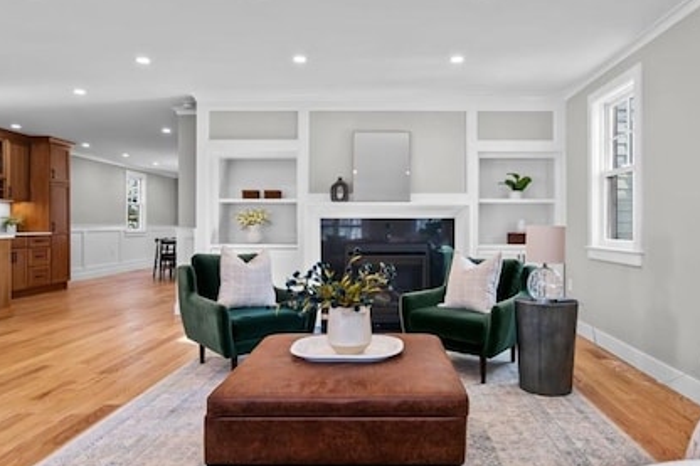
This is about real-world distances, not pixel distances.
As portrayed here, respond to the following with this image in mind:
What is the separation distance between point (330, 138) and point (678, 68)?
3352mm

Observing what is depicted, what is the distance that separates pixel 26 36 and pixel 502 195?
15.2 feet

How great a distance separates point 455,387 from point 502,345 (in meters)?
1.73

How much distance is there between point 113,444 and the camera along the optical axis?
267cm

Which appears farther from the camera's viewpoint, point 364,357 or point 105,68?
point 105,68

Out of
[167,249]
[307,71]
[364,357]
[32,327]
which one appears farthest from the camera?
[167,249]

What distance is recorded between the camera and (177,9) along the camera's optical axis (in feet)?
11.1

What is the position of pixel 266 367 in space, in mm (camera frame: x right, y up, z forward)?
(-368, -602, 2382)

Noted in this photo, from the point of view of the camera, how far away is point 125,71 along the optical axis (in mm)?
4855

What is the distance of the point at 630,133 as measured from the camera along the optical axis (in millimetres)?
4202

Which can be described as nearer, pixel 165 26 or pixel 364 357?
pixel 364 357

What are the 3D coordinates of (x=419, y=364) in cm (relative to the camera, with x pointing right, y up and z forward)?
(33, -61, 240)

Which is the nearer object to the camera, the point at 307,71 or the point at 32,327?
the point at 307,71

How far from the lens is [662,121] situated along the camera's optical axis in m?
3.44

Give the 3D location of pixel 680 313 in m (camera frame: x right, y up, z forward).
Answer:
(2.15, -0.52, 3.24)

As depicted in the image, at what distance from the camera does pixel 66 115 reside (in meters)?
6.84

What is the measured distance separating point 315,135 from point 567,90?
2690 mm

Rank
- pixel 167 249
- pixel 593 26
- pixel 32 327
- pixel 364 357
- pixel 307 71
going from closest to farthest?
pixel 364 357, pixel 593 26, pixel 307 71, pixel 32 327, pixel 167 249

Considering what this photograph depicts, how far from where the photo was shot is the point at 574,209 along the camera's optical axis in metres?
5.11

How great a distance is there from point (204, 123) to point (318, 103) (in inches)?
49.6

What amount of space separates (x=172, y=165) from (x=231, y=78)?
782 centimetres

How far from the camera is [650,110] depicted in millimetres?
3592

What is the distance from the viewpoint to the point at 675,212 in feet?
10.8
